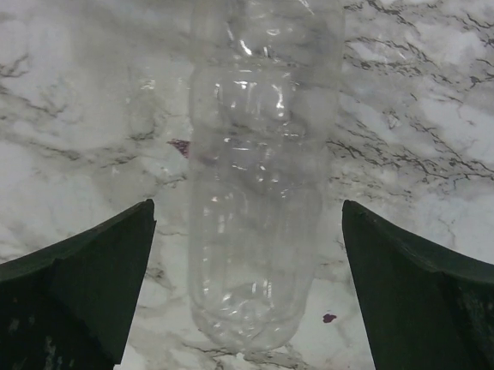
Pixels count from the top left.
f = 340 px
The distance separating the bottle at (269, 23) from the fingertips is 9.3 centimeters.
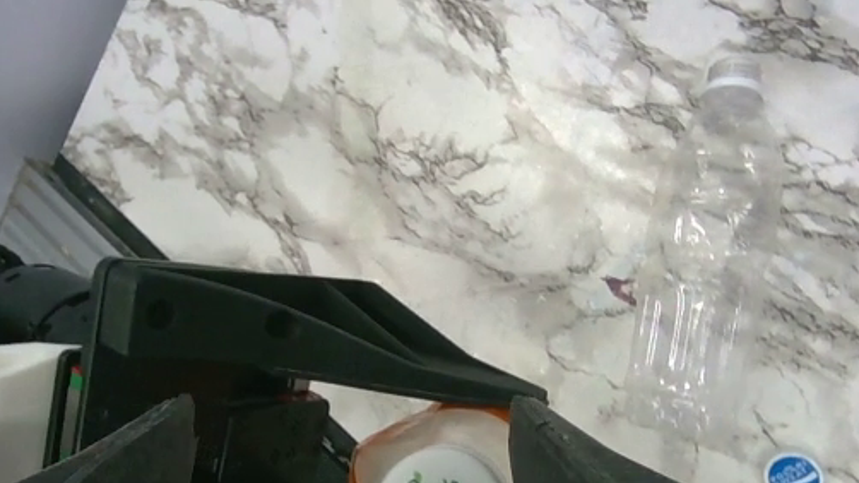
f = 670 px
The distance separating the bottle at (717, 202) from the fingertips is 33.7 centimeters.
